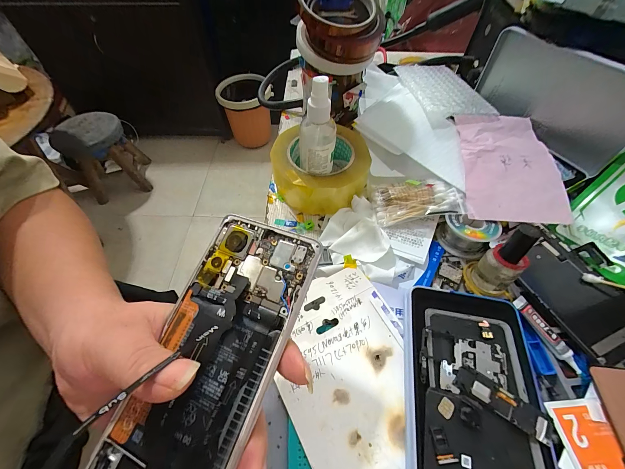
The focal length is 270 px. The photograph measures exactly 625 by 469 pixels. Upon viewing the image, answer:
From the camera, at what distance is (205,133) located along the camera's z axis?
62.90 inches

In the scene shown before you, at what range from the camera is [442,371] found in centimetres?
21.2

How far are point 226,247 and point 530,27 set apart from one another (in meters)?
0.43

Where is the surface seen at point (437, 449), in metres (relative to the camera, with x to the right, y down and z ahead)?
(0.086, 0.148, 0.183)

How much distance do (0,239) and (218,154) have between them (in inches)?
57.46

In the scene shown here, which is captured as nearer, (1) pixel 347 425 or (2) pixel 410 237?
(1) pixel 347 425

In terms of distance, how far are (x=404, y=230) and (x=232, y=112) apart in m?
1.32

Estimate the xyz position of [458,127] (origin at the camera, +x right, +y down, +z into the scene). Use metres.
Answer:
(0.188, -0.137, 0.343)

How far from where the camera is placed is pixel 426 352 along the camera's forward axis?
0.718 ft

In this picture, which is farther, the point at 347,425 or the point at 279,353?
the point at 347,425

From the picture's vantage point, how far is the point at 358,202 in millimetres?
315

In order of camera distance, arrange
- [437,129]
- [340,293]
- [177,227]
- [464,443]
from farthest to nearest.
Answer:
[177,227] → [437,129] → [340,293] → [464,443]

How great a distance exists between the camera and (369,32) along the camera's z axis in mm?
300

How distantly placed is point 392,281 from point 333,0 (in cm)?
32.1

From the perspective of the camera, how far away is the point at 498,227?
27.6 cm

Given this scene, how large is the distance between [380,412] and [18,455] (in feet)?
0.93

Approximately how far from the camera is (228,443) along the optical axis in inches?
5.11

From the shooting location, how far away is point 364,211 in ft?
1.03

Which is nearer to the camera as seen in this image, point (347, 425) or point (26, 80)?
point (347, 425)

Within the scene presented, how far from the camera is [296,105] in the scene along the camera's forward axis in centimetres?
44.9

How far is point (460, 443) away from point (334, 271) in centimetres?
15.9

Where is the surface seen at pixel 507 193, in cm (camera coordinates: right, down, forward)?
(21.0, -4.4, 28.8)

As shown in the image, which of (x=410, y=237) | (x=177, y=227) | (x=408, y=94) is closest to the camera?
(x=410, y=237)
